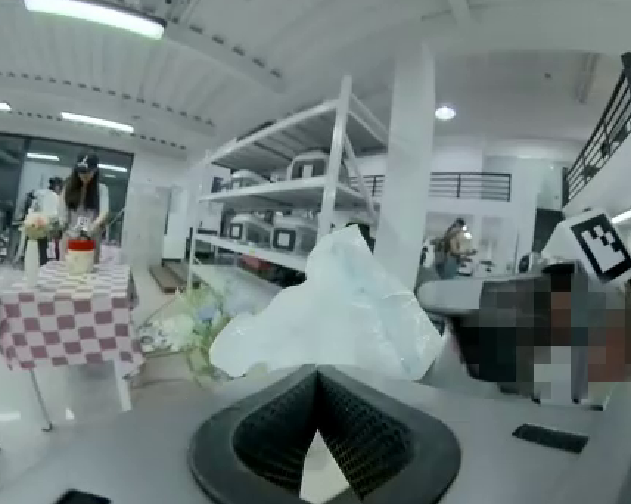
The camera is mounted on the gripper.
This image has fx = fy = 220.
Please compute the straight-line distance between the spot at pixel (420,86) and the spot at pixel (404,158). In feet, please. Digits only.
=> 1.8
What's the range from the camera to the spot at pixel (233,65)? In feet, please. Digits only.
=> 5.9
Give the depth of the spot at pixel (420,86) relative to the camera. In feet, please. Digits only.
=> 3.9
If I'm looking through this camera, how far away is the spot at pixel (443,205)? In feet, please. Digits only.
=> 20.1
Seen from the camera, which is farther off, the spot at pixel (289,52) or the spot at pixel (317,112)?
=> spot at pixel (289,52)
How far away does the spot at pixel (404,158) sit from the point where this was shot? In feet, please. Digits only.
=> 4.1
Not the pixel distance, the real one: how far is the spot at pixel (443,205) from the spot at pixel (233,65)? In feet, please. Digits only.
=> 20.9
